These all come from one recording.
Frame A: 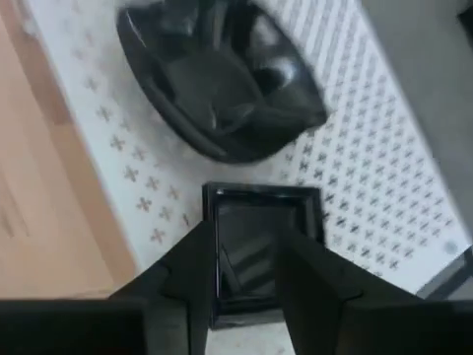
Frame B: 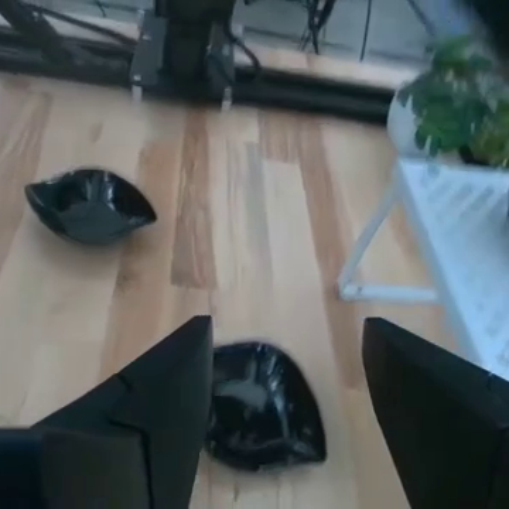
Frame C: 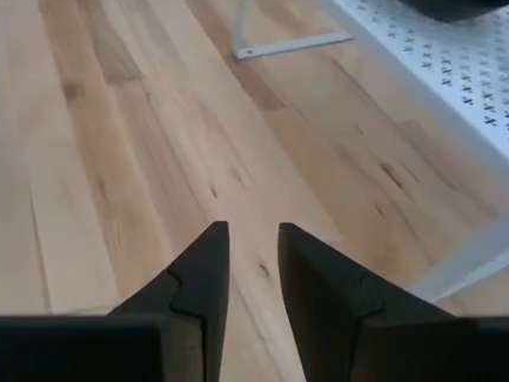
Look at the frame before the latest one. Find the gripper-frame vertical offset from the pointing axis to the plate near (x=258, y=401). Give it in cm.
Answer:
14.0 down
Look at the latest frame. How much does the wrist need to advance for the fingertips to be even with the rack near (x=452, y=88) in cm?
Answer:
11.8
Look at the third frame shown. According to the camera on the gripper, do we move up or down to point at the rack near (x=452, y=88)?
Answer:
up
